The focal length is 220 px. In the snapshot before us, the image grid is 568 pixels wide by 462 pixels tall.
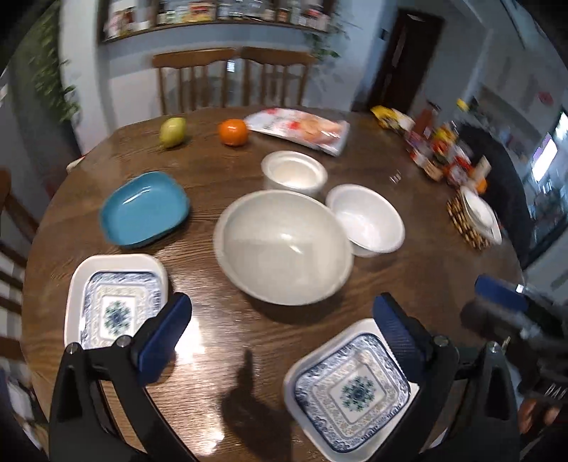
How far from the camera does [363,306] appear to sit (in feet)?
0.799

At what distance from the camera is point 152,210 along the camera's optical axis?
271 millimetres

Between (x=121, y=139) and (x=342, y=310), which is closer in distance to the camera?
(x=342, y=310)

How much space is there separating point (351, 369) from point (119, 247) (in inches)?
12.61

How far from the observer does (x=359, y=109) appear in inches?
121.25

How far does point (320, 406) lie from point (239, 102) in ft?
4.721

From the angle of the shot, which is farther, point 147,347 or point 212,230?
point 212,230

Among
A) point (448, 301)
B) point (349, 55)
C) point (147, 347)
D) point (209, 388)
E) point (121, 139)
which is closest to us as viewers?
point (147, 347)

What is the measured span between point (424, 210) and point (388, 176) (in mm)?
110

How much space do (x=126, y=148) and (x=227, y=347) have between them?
0.453 m

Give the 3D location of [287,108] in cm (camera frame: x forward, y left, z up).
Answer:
(57.8, -0.5, 37.2)

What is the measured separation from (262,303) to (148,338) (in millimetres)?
169

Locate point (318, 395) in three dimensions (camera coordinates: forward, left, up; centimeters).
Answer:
(16.7, -3.2, -15.9)

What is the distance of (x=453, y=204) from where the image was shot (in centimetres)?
41.4

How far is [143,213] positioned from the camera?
26.6cm

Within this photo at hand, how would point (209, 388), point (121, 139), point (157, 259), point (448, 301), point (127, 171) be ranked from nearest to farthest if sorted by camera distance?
point (209, 388) < point (157, 259) < point (448, 301) < point (127, 171) < point (121, 139)

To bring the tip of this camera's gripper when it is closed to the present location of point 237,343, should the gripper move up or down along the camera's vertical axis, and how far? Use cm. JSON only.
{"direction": "down", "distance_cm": 7.7}

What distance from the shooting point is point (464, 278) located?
11.72 inches

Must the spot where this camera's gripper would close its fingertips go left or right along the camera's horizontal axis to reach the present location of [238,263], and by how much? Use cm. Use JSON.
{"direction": "left", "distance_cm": 4.9}

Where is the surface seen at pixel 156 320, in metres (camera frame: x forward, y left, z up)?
(0.079, 0.057, -0.039)

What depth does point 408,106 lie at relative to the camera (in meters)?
2.468

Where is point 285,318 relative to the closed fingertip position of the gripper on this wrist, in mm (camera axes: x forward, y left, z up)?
(91, -1, -58)

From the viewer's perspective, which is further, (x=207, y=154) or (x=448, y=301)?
(x=207, y=154)

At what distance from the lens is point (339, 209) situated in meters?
0.306

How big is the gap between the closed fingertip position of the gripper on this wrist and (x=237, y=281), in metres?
0.070

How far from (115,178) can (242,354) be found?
1.205ft

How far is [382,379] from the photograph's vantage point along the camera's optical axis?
0.180 m
